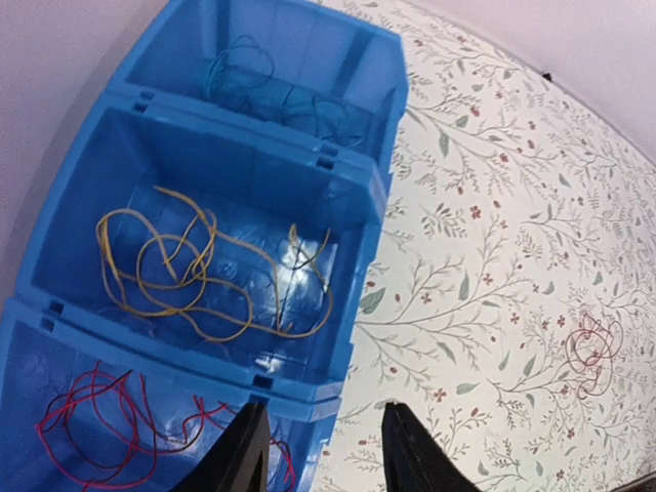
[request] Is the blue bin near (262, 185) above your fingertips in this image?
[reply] Yes.
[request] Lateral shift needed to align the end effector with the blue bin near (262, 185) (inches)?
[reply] Something like 1.9 in left.
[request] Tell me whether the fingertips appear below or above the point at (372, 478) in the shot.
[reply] The fingertips appear above the point at (372, 478) in the shot.
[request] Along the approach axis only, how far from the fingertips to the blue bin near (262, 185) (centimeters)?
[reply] Estimated 19.7 cm.
